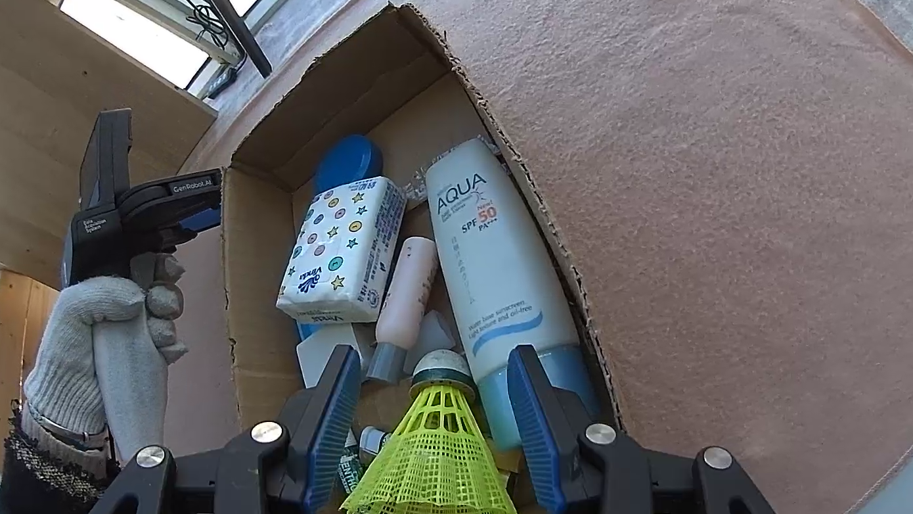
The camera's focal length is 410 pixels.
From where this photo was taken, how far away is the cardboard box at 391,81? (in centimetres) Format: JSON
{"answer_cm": 24.4}

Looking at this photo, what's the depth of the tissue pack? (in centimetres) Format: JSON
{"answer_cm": 18.8}

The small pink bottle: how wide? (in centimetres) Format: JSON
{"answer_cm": 1.9}

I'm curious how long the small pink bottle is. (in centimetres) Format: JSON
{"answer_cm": 7.2}

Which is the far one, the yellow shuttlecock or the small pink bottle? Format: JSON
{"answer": "small pink bottle"}

